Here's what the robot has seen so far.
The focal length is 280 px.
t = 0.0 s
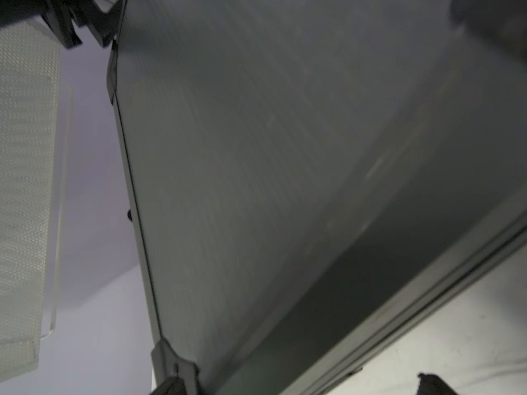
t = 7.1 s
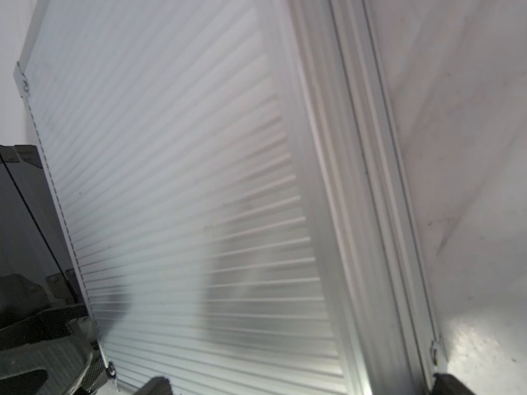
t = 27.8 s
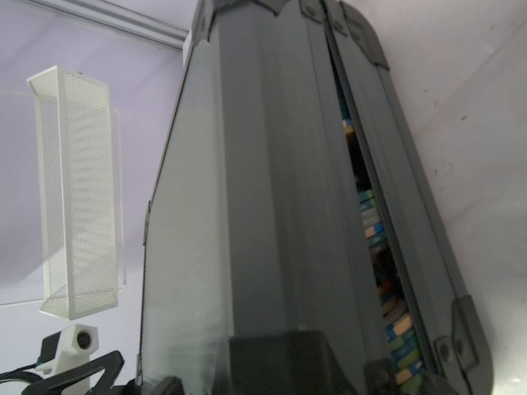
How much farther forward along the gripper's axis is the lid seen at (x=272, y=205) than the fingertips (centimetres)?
Roughly 2.1 centimeters.
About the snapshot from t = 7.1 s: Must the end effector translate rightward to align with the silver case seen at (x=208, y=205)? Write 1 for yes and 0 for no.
0
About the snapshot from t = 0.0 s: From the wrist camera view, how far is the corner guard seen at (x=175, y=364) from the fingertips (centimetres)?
Roughly 5.6 centimeters.
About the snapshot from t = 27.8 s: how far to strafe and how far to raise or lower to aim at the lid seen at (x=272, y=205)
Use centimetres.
Left by 0.9 centimeters, up by 5.6 centimeters.
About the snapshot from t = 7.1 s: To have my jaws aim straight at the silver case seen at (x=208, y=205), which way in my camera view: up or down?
Up.
